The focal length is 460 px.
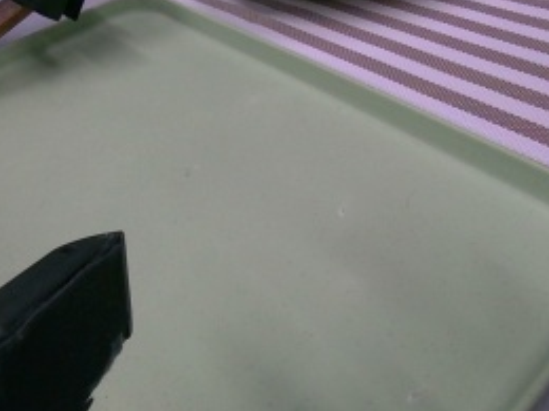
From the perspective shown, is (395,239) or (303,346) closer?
(303,346)

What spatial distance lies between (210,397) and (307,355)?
33 millimetres

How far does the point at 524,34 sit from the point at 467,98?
70mm

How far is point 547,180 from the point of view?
0.166 m

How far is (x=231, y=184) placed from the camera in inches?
8.33

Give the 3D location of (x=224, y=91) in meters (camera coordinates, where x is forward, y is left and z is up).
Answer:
(0.266, 0.028, 0.065)

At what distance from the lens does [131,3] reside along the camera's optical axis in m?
0.367

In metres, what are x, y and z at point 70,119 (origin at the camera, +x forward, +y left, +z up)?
(0.278, 0.119, 0.051)

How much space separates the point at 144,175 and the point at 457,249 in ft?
0.485

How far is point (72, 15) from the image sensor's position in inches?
12.12

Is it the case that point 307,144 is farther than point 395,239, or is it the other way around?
point 307,144

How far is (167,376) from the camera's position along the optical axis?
15.3 centimetres

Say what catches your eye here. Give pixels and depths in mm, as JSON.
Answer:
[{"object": "bare tray", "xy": [279, 222], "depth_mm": 190}]

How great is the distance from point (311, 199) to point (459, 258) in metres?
0.065

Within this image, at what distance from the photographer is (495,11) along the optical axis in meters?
0.278

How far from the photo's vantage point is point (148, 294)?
179mm

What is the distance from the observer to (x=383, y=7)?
30.6 centimetres

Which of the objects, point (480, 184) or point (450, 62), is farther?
point (450, 62)
